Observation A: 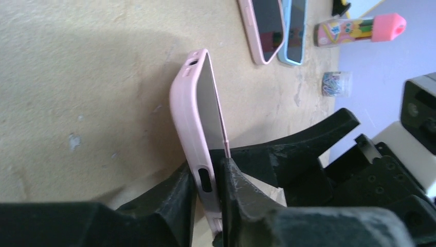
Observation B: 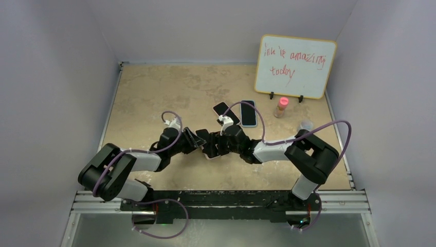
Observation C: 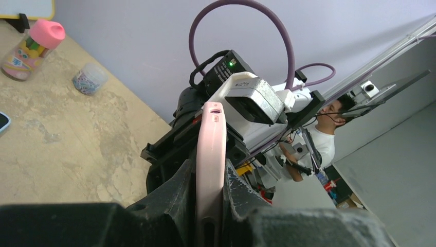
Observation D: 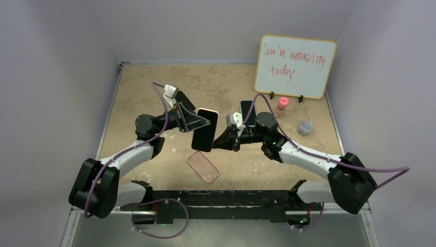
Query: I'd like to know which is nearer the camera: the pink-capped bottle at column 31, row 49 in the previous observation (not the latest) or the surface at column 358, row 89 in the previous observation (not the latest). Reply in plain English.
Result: For the pink-capped bottle at column 31, row 49 in the previous observation (not the latest) versus the surface at column 358, row 89 in the previous observation (not the latest), closer to the camera is the pink-capped bottle at column 31, row 49 in the previous observation (not the latest).
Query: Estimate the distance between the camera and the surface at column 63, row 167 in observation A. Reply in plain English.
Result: From where the picture was taken, the surface at column 63, row 167 in observation A is about 0.107 metres away.
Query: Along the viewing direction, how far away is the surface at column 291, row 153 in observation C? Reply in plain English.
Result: The surface at column 291, row 153 in observation C is at a depth of 1.006 metres.
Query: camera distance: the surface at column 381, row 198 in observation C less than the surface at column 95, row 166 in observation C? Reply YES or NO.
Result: NO
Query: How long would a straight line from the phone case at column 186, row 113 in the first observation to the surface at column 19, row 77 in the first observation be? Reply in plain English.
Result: Between the phone case at column 186, row 113 in the first observation and the surface at column 19, row 77 in the first observation, the distance is 0.071 metres.
